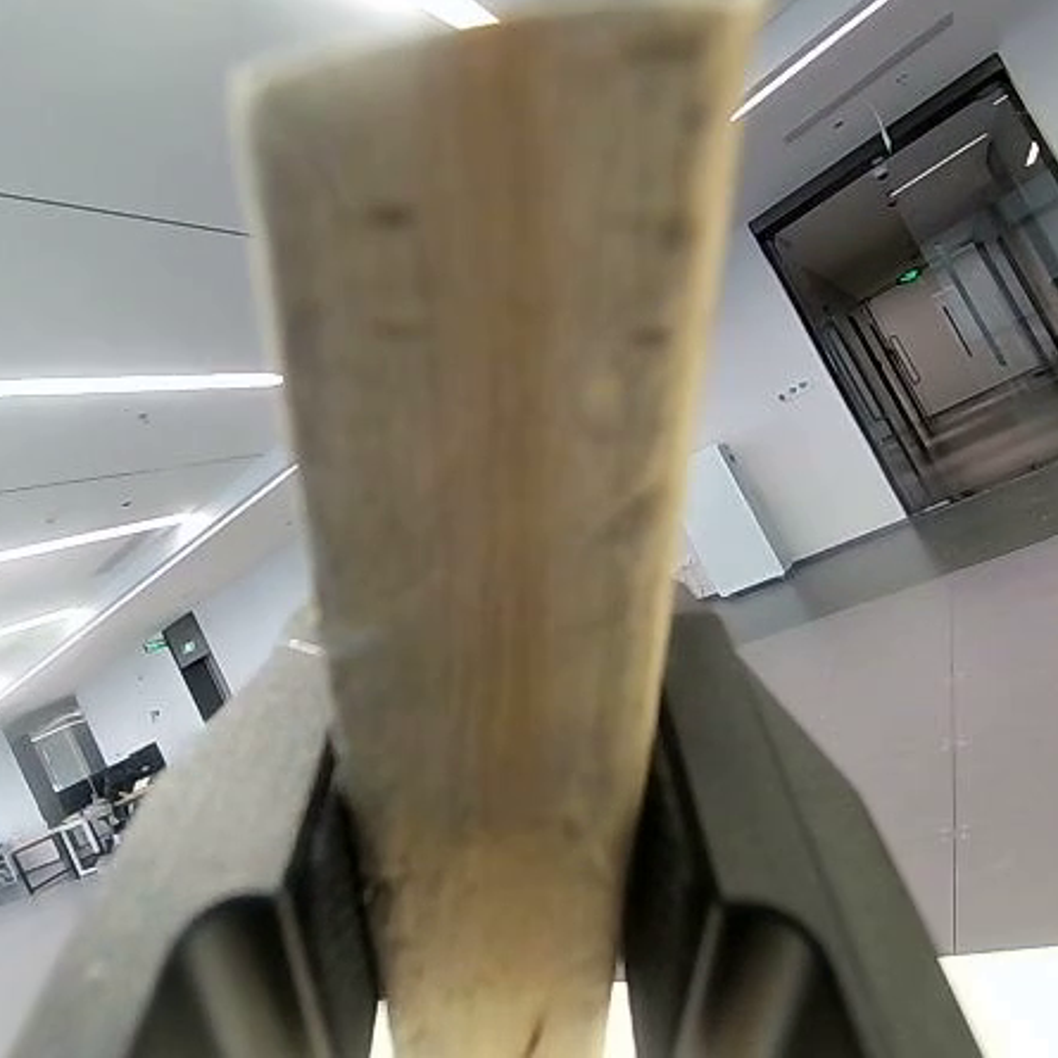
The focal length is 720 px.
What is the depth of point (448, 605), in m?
0.05
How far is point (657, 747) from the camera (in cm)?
6.2
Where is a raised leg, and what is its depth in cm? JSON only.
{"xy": [490, 512], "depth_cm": 5.2}
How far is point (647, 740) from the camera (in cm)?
6.0
